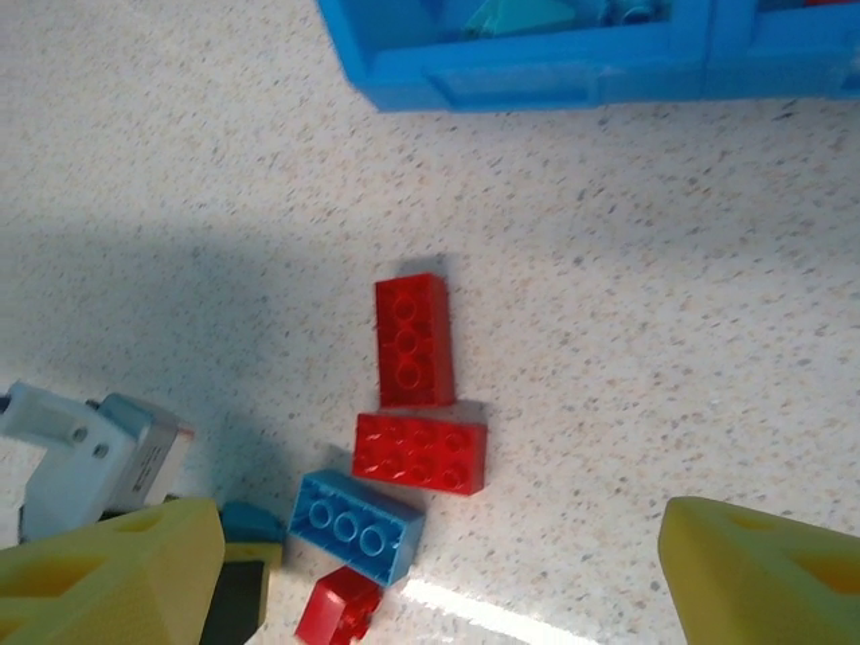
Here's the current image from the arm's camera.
The distance between the camera and the small red brick at (x=337, y=609) comes out to 0.244 meters.
To grasp the small red brick at (x=337, y=609), the jaws have to slide left.
In the gripper's camera frame, the direction toward the small red brick at (x=337, y=609) is down.
